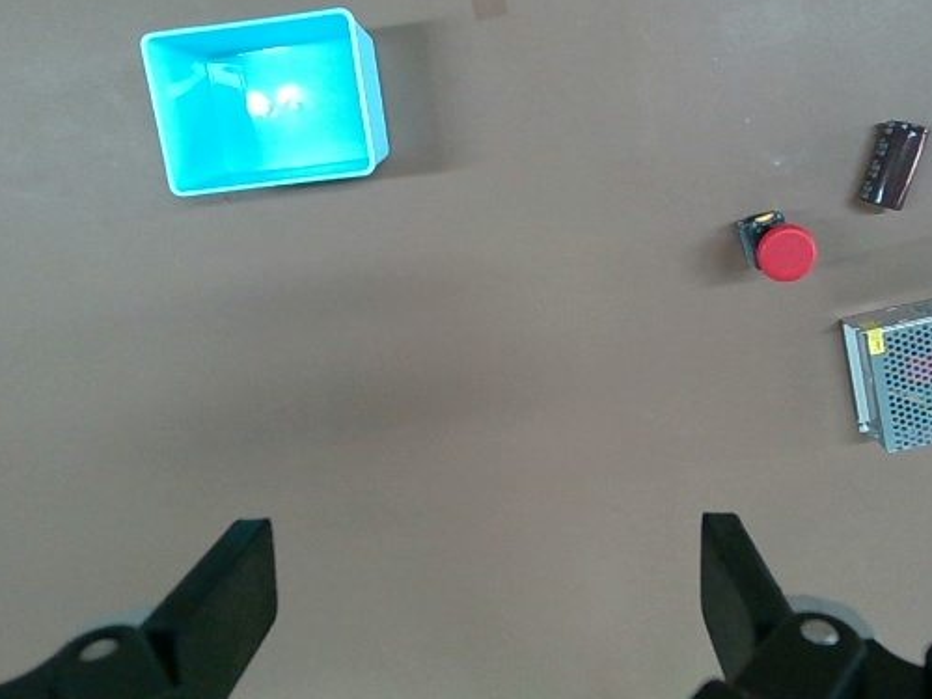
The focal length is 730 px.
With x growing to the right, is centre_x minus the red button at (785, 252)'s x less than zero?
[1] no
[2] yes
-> 2
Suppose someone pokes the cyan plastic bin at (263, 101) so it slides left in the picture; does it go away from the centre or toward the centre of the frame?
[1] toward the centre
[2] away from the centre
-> 2
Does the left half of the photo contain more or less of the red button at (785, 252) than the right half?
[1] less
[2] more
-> 1
